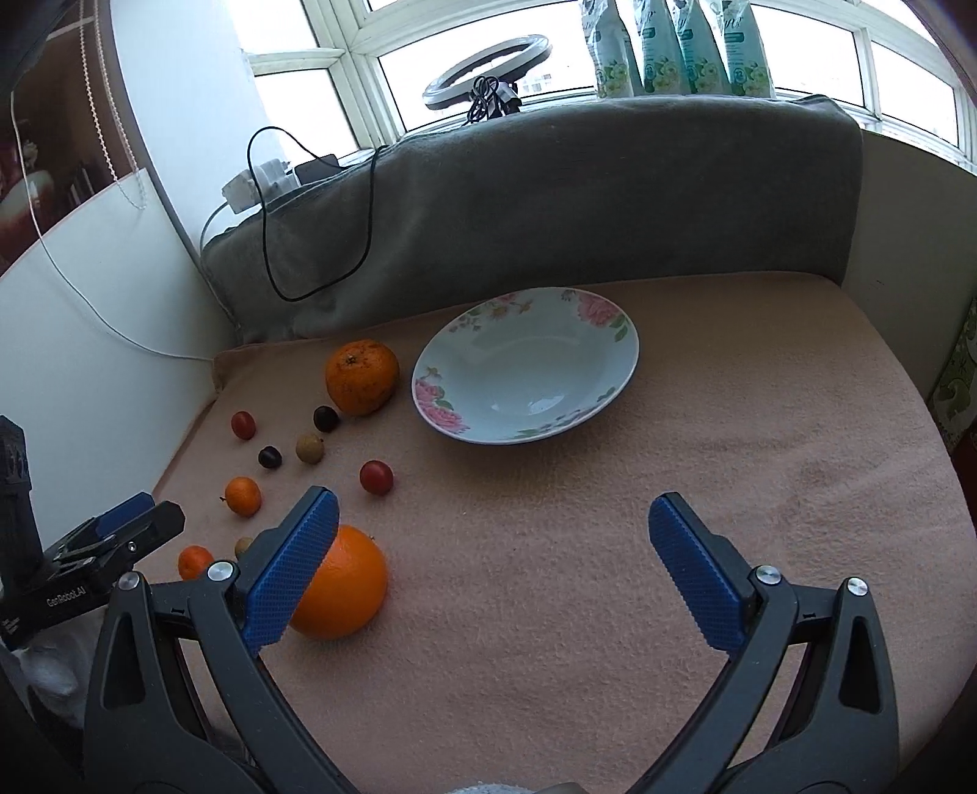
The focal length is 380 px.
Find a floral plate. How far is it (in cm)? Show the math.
Position in the image: (527, 365)
Edges: (413, 391), (637, 341)
Size in pixels = sqrt((637 - 413)^2 + (391 - 341)^2) = 230 px
Physical size: about 17.5 cm
Distance from the camera = focal length * physical size / size in pixels = 380 * 17.5 / 230 = 28.9 cm
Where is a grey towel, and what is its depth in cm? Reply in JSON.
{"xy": [642, 185], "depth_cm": 27.2}
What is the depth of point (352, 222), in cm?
34.1
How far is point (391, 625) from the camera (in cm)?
18.1
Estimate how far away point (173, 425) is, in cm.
39.4
